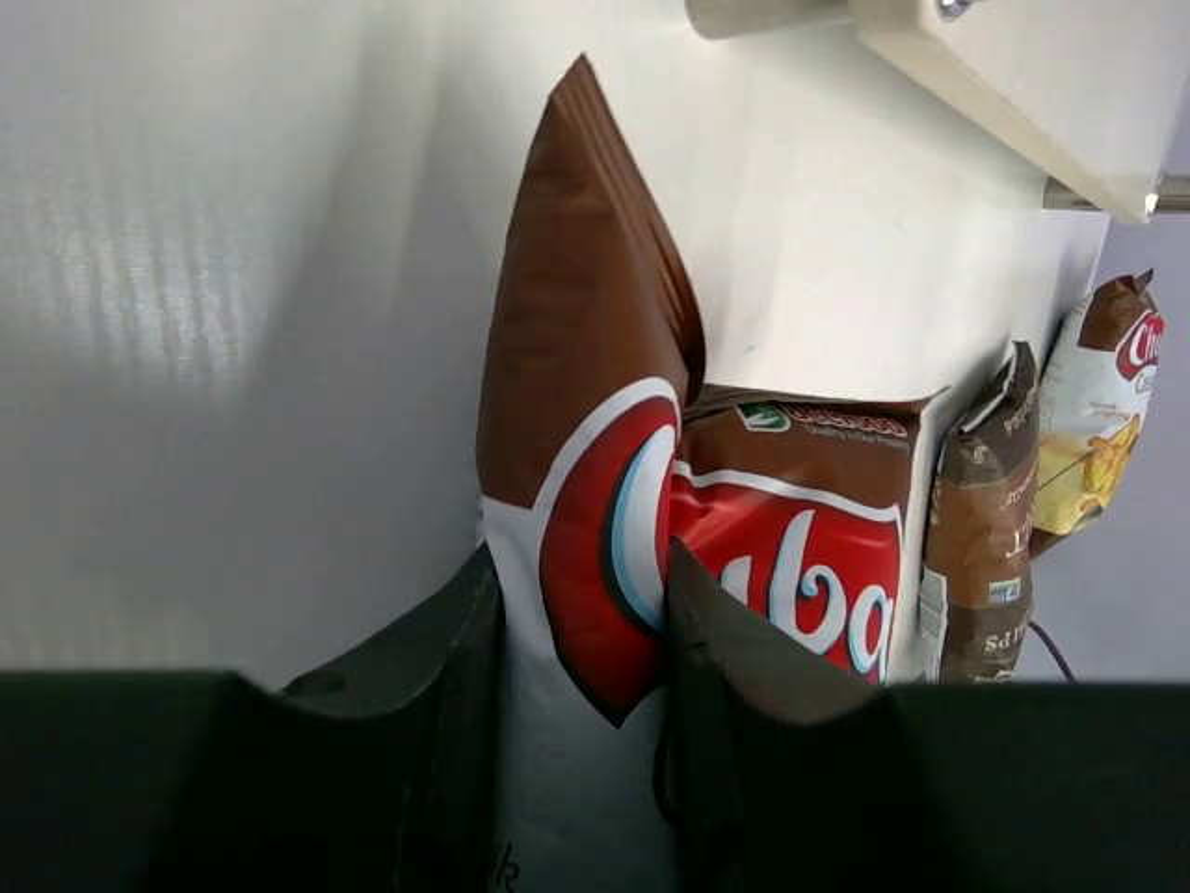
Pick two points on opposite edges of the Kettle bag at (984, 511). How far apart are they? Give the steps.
Actual size ≈ 6.8 cm
Edge pixels: (928, 509), (1030, 514)
Apparent size = √((1030 − 928)² + (514 − 509)²) = 102 px
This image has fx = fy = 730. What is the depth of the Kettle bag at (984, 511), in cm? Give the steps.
Distance = focal length × actual size / apparent size = 730 × 6.8 / 102 = 48.7 cm
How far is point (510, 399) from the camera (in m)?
0.113
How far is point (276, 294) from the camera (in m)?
0.135
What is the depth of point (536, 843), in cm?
10.8
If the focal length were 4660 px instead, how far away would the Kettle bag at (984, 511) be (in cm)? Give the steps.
Distance = focal length × actual size / apparent size = 4660 × 6.8 / 102 = 310.7 cm
